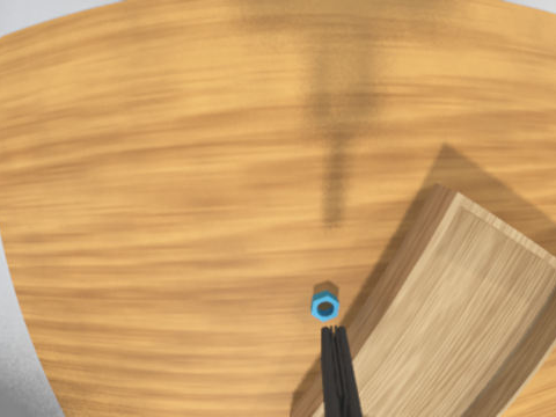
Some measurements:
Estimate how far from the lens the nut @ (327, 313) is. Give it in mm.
174 mm.
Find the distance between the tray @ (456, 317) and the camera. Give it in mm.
176 mm.
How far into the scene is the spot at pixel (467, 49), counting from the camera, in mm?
147 mm.
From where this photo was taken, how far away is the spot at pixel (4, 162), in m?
0.163 m.
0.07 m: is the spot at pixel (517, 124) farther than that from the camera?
Yep.
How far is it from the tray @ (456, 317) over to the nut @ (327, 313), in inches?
2.9 in.
